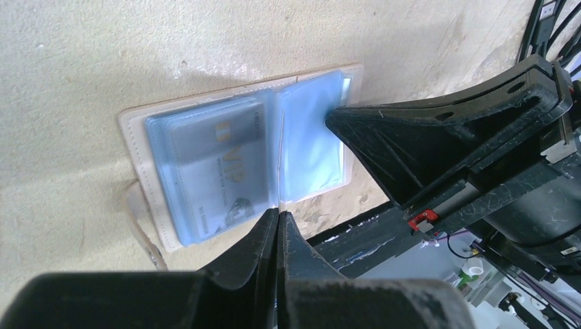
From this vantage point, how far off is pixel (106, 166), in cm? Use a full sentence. The camera is separated from pixel (106, 166) by 14.9 cm.
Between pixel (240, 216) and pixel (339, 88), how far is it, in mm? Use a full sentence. Between pixel (339, 88) and pixel (240, 216), the distance is 114 mm.
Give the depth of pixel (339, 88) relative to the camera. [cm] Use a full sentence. Pixel (339, 88) appears at a camera distance of 20.5 cm.
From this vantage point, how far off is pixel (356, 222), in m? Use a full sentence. The camera sees pixel (356, 222) at a depth of 0.338 m.
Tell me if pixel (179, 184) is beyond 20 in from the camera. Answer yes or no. no
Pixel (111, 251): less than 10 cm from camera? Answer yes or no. no
